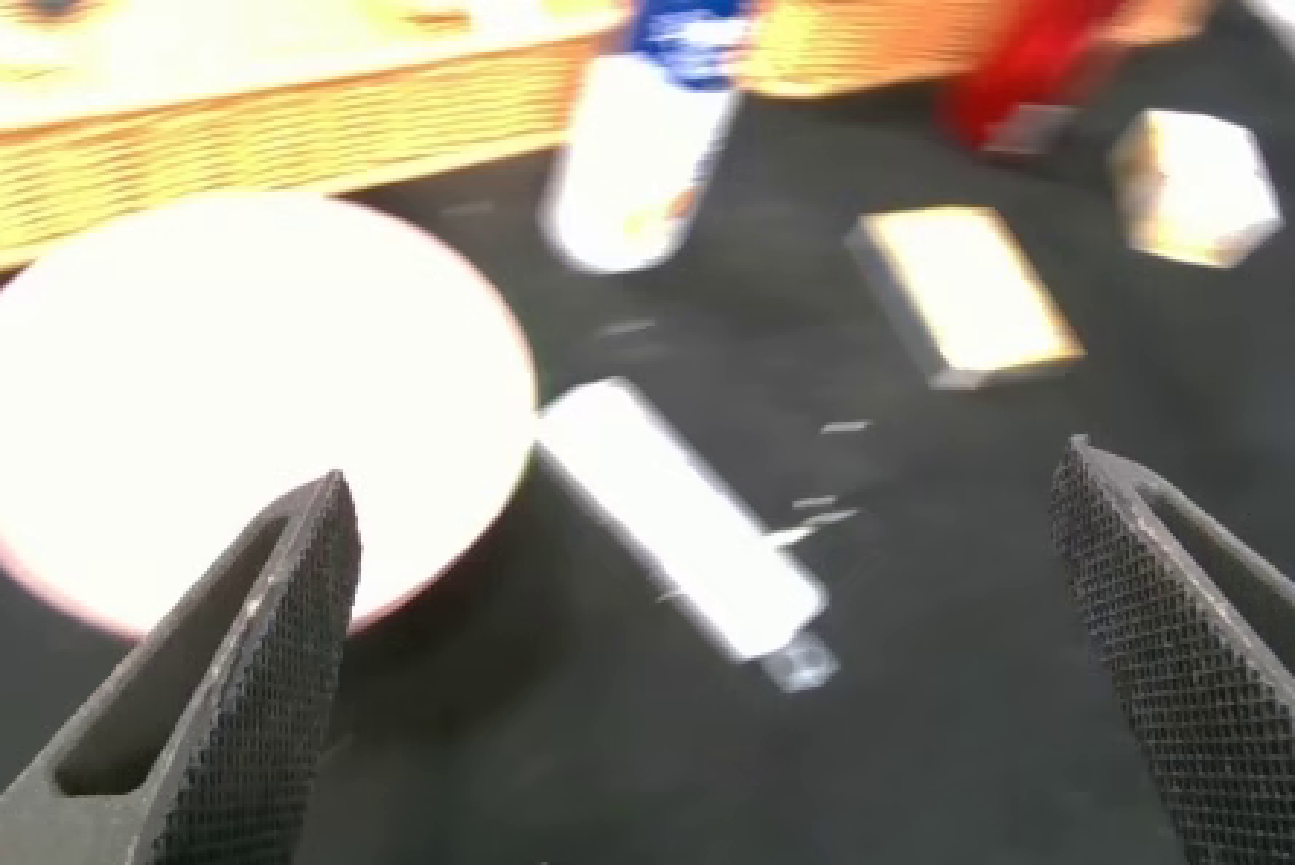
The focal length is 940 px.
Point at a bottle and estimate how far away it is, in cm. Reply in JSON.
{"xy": [656, 106], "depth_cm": 35.0}
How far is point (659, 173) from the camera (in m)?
0.374
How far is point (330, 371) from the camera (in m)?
0.348
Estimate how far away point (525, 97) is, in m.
0.413
